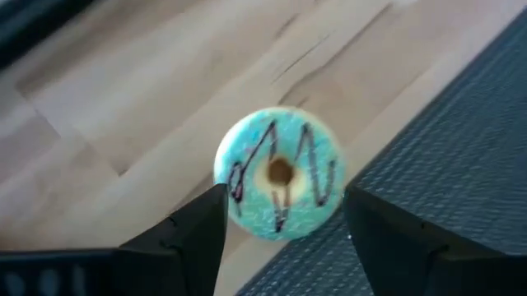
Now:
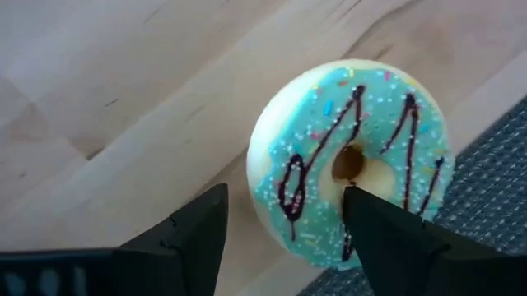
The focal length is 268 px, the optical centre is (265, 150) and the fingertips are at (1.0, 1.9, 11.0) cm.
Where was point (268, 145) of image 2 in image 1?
[222, 156]
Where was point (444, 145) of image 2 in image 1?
[333, 153]
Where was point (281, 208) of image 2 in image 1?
[230, 194]
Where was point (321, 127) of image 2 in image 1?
[251, 145]
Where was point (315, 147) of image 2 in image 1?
[248, 157]
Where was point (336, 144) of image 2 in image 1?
[262, 155]
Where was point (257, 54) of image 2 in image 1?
[225, 104]
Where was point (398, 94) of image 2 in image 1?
[296, 124]
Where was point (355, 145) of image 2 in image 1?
[280, 157]
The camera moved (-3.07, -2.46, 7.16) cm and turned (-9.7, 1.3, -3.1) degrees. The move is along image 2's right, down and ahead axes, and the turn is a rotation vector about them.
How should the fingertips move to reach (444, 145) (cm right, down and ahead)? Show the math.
Match in image 1: (333, 153)
Lens distortion: small
Without the rotation = (333, 153) rotated by (9.7, -1.3, 3.1) degrees = (328, 111)
Parallax in x = 328 - 444 = -116 px
Pixels from centre = 328 - 265 = 63 px
Depth = (focal length * move right - pixels from centre * move ahead) / parallax = (268 * (-3.07) - 63 * 7.16) / (-116) = (-822.76 - 451.08) / (-116) = -1273.84 / (-116) = 11.0 cm
Right of the camera = (x - centre x) * depth / focal length = (444 - 265) * 11.0 / 268 = 7.3 cm
Down from the camera = (y - centre y) * depth / focal length = (145 - 150) * 11.0 / 268 = -0.2 cm
Offset = (right, down, depth) - fingertips = (7.3, -0.2, 11.0) - (1.0, 1.9, 11.0) = (6.3, -2.1, 0.0) cm
Between the fingers? no
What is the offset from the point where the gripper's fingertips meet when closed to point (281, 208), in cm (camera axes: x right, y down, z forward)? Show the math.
Match in image 1: (230, 194)
Lens distortion: small
Without the rotation = (230, 194) rotated by (9.7, -1.3, 3.1) degrees = (223, 146)
Parallax in y = 146 - 208 = -62 px
Pixels from centre = 146 - 150 = -4 px
Depth = (focal length * move down - pixels from centre * move ahead) / parallax = (268 * (-2.46) - (-4) * 7.16) / (-62) = (-659.28 - (-28.64)) / (-62) = -630.64 / (-62) = 10.2 cm
Right of the camera = (x - centre x) * depth / focal length = (281 - 265) * 10.2 / 268 = 0.6 cm
Down from the camera = (y - centre y) * depth / focal length = (208 - 150) * 10.2 / 268 = 2.2 cm
Offset = (right, down, depth) - fingertips = (0.6, 2.2, 10.2) - (1.0, 1.9, 11.0) = (-0.4, 0.3, -0.8) cm
Between the fingers? yes
